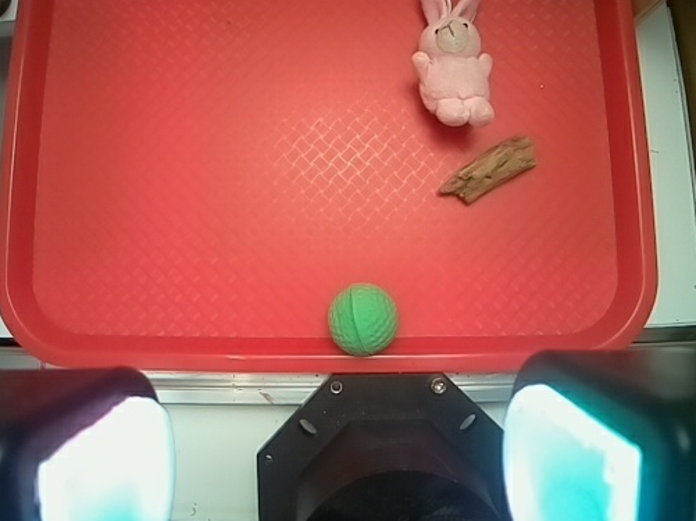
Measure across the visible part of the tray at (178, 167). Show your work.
Real size ≈ 41.5 cm
Edges: (3, 140), (645, 140)
Size in the image = 645 − 3 = 642 px
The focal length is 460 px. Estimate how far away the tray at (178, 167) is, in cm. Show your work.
Distance from the camera = focal length × real size / size in the image = 460 × 41.5 / 642 = 29.7 cm
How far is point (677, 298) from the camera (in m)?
0.282
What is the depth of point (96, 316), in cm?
29.2
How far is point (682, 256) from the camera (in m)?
0.285
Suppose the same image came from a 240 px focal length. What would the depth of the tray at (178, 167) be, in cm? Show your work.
Distance from the camera = focal length × real size / size in the image = 240 × 41.5 / 642 = 15.5 cm
